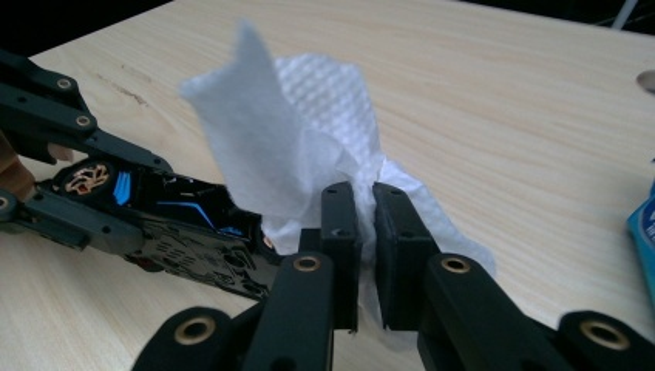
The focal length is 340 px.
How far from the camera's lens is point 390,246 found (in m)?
0.077

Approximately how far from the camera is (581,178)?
0.202 metres

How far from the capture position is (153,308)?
0.167m

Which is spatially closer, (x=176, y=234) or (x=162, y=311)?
(x=176, y=234)

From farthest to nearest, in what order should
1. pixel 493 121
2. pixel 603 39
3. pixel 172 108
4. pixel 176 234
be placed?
1. pixel 603 39
2. pixel 172 108
3. pixel 493 121
4. pixel 176 234

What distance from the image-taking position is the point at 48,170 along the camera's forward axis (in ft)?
0.789

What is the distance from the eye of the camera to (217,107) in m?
0.097

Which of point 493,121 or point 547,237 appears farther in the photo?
point 493,121

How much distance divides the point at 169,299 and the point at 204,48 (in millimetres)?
281

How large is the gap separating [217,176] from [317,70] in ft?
0.414

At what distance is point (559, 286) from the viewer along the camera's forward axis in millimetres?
160

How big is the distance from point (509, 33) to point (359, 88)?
283 millimetres

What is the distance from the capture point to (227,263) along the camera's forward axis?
134 mm

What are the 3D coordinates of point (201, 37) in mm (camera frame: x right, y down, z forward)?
(-140, -167, 374)

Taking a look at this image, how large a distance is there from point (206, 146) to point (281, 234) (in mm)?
168

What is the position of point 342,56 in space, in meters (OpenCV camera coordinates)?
(0.015, -0.125, 0.323)

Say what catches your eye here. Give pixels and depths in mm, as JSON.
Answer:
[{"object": "white wipe", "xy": [309, 155], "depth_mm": 114}]

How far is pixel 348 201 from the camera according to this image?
91 mm
